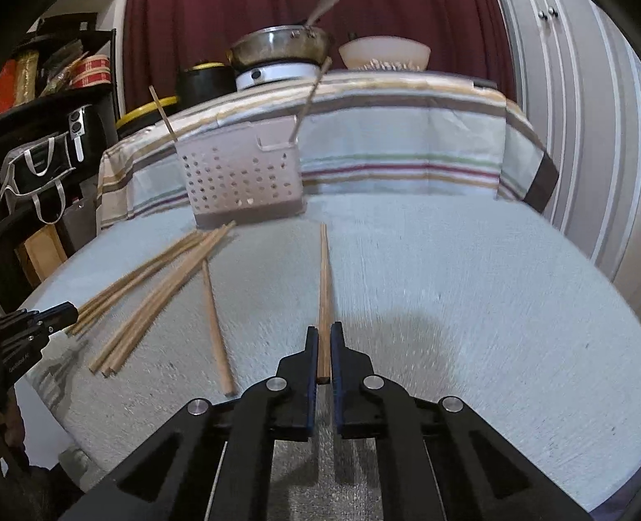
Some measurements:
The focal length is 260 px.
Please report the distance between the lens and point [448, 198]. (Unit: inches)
about 15.0 inches

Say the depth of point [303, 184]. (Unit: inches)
about 20.9 inches

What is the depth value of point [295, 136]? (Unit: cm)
about 31.5 centimetres

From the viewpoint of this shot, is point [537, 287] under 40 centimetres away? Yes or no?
yes

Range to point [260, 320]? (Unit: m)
about 0.185 metres

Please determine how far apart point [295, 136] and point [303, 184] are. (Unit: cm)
about 21.6 centimetres

